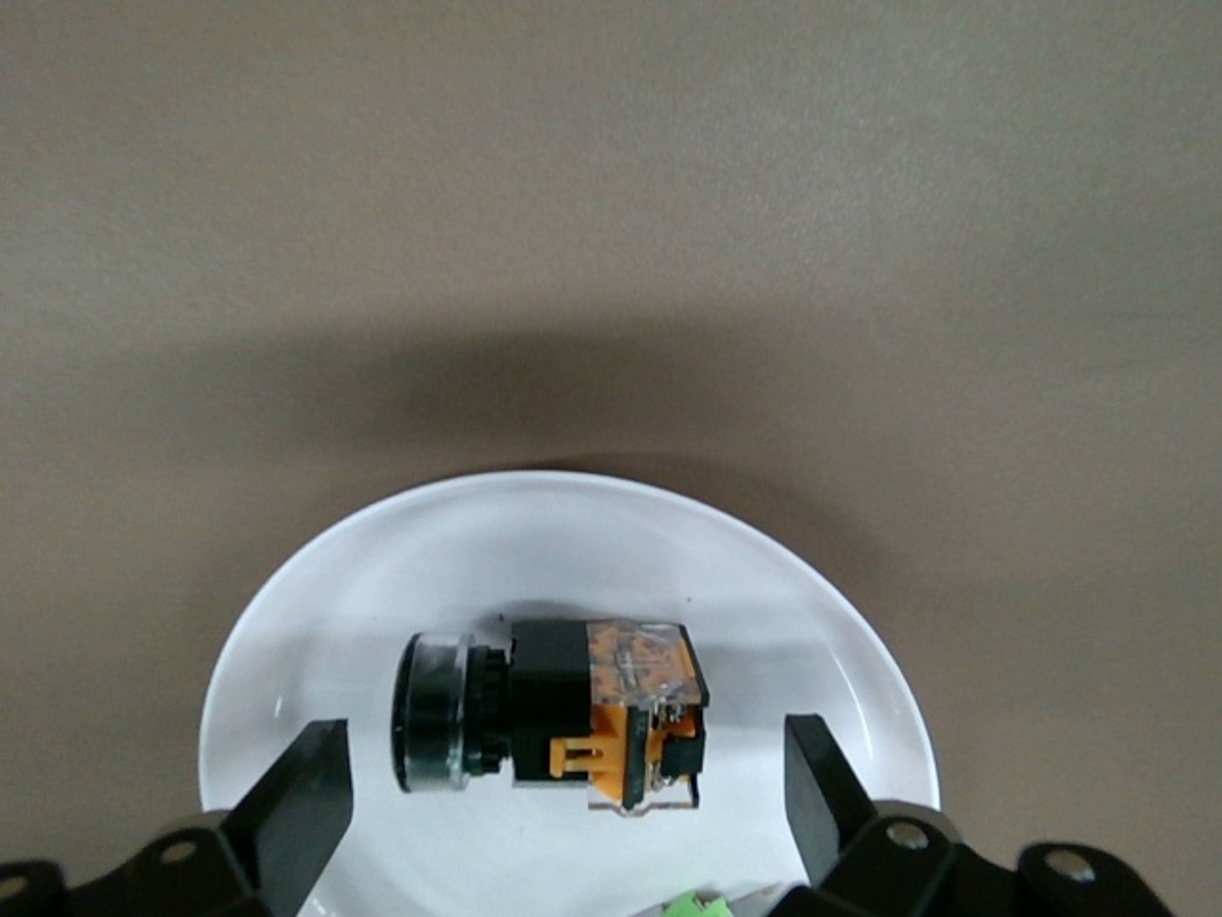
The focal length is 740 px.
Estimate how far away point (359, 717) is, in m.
0.20
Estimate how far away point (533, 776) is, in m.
0.16
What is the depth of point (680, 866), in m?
0.20
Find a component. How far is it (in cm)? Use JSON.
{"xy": [596, 705], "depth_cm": 15.7}
